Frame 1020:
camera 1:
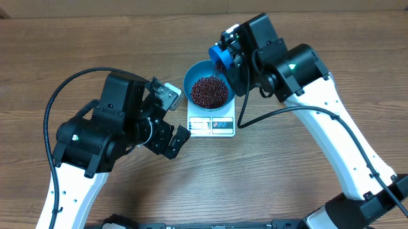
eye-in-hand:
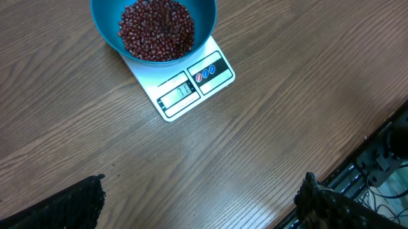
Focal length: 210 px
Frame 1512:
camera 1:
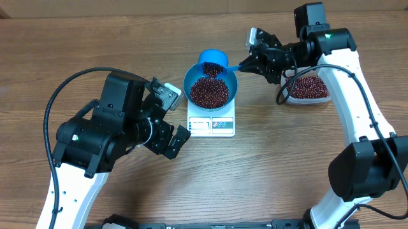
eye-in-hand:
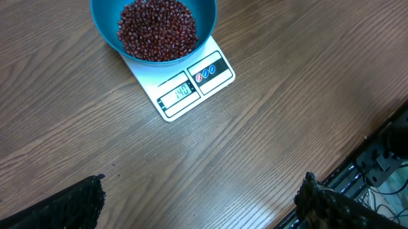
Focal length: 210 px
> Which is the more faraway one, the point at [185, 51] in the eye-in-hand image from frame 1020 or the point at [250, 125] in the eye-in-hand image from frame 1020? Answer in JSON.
{"answer": "point at [250, 125] in the eye-in-hand image from frame 1020"}
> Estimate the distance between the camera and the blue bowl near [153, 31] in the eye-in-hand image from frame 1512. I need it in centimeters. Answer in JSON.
{"answer_cm": 32.3}
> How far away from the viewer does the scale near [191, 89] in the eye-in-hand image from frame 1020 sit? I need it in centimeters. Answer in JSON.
{"answer_cm": 35.9}
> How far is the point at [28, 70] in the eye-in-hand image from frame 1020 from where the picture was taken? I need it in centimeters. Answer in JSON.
{"answer_cm": 33.5}
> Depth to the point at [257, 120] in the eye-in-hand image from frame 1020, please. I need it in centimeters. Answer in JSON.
{"answer_cm": 39.1}
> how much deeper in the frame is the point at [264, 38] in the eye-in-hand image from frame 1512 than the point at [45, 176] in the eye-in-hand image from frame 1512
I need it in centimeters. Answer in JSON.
{"answer_cm": 9.4}
